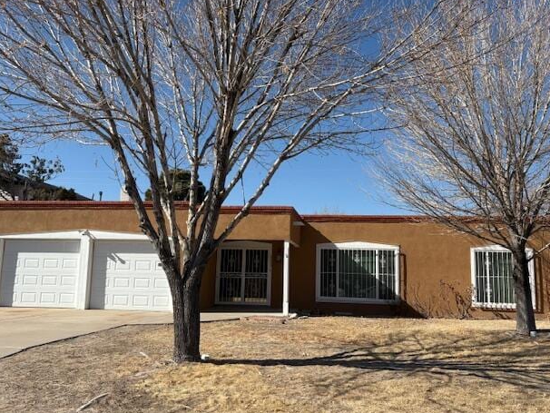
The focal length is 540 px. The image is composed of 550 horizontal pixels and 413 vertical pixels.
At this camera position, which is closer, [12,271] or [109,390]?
[109,390]

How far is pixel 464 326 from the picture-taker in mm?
12857

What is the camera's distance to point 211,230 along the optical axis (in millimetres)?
8006

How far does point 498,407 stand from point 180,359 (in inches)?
165

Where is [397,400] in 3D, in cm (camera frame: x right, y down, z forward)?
(139, 221, 613)

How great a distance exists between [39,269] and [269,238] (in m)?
7.21

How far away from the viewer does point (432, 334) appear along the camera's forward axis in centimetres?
1127

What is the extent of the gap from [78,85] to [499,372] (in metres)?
7.12

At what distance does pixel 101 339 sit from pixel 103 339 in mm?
50

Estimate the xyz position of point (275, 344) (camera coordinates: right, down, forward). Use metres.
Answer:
(0.01, 2.50, 9.78)

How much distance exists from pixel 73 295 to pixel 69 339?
6.46 meters

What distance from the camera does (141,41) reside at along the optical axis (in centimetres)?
780

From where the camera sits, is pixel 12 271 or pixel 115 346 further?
pixel 12 271

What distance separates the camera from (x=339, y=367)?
7.82 meters

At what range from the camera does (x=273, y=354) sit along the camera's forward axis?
28.9 ft

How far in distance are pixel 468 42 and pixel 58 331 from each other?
9746 mm

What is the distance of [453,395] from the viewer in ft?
20.9

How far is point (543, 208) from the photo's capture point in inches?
417

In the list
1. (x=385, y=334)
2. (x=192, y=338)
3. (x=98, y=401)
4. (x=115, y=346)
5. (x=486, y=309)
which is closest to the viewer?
(x=98, y=401)

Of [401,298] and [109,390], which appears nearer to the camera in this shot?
[109,390]

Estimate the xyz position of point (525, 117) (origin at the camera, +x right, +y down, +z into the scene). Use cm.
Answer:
(470, -167, 1017)

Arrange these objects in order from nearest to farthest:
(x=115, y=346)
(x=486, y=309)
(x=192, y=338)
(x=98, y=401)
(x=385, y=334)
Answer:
(x=98, y=401) < (x=192, y=338) < (x=115, y=346) < (x=385, y=334) < (x=486, y=309)

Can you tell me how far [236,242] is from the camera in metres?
18.0
